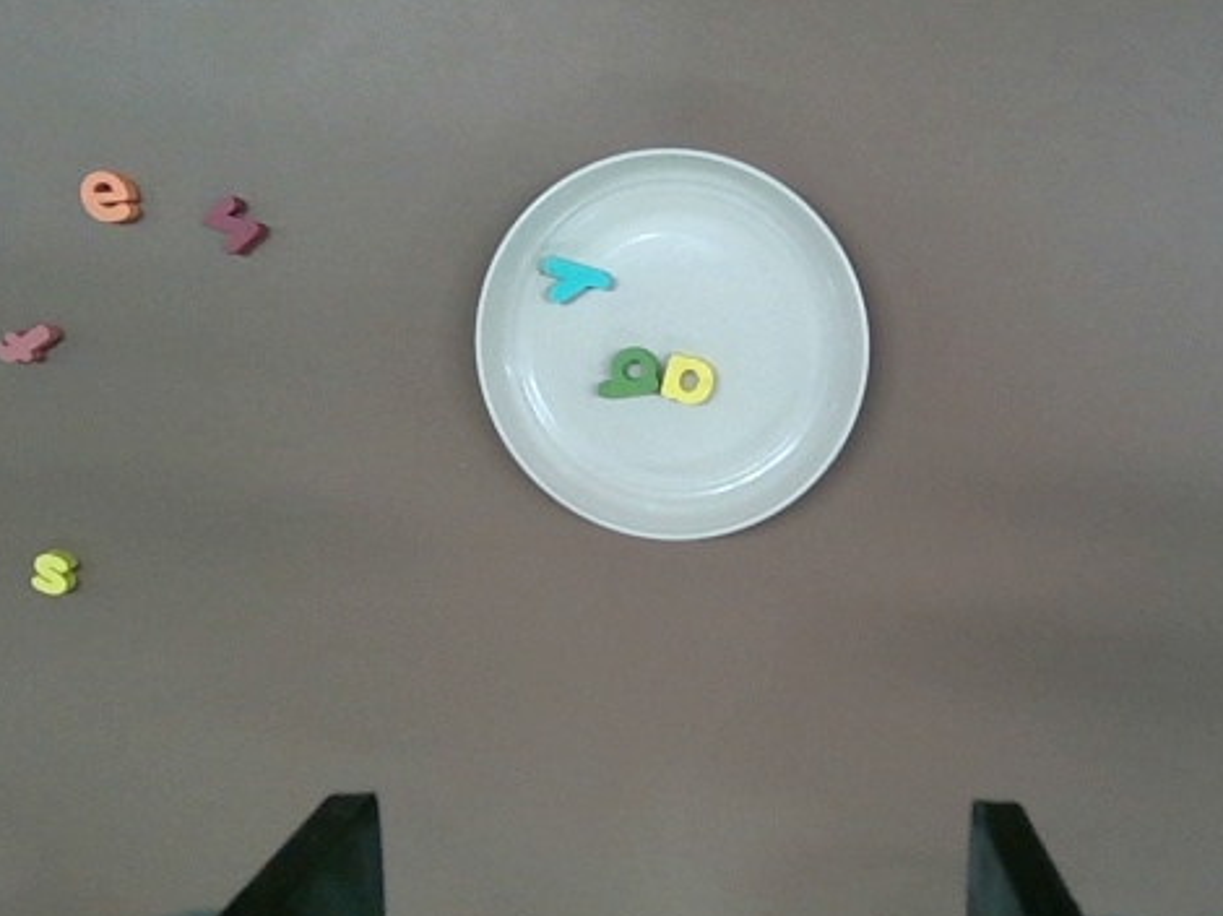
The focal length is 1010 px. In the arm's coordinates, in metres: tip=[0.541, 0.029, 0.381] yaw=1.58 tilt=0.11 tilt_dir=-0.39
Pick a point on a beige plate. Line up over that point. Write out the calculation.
Beige plate: pixel (696, 248)
Where the gripper would land: (754, 412)
Offset right in the image ≈ -0.029 m
Offset up in the image ≈ 0.086 m
Image right, in the arm's axes = (cos(yaw), sin(yaw)) = (cos(1.58), sin(1.58)) = (-0.009, 1.000)
Image up, in the arm's axes = (-sin(yaw), cos(yaw)) = (-1.000, -0.009)
Move = offset right · image right + offset up · image up = -0.029 · (-0.009, 1.000) + 0.086 · (-1.000, -0.009) = (-0.086, -0.030) m
Target = tip + move = (0.541, 0.029) + (-0.086, -0.030) = (0.455, -0.001) m
Distance to move = √((-0.086)² + (-0.030)²) = 0.091 m
Lined up before the move (within 0.02 m)? 0.091 ≥ 0.02, so no
